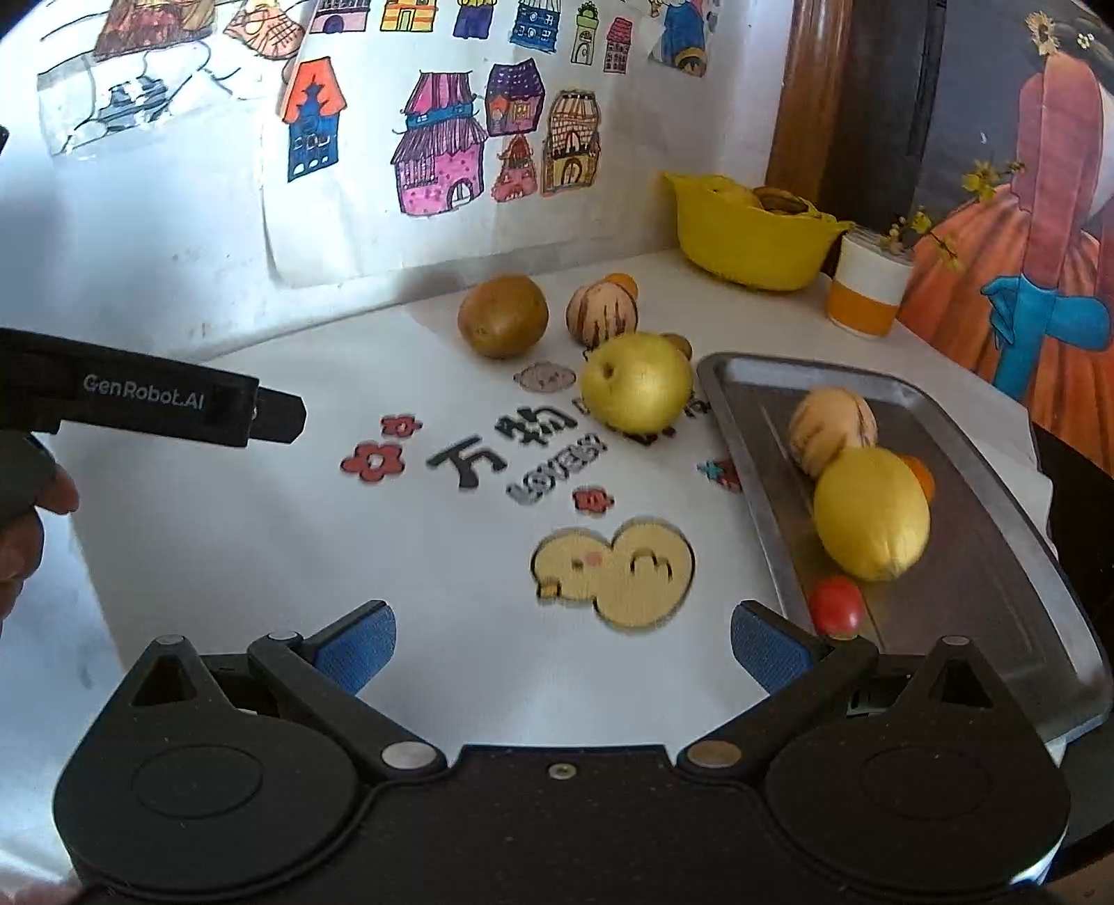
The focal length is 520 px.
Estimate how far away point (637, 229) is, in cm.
53.4
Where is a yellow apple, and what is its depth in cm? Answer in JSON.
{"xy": [638, 381], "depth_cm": 24.3}
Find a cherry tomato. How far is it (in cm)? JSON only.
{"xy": [837, 608], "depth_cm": 17.4}
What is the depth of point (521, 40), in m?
0.29
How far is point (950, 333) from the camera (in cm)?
65.8
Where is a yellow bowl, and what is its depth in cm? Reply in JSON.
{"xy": [749, 240], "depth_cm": 45.3}
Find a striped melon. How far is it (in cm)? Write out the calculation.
Pixel: (601, 312)
Edges: (566, 326), (638, 296)
Apparent span = sqrt((638 - 566)^2 + (326 - 296)^2) = 78 px
Actual span: about 5.3 cm
Distance = focal length * actual span / apparent span = 520 * 5.3 / 78 = 35.3 cm
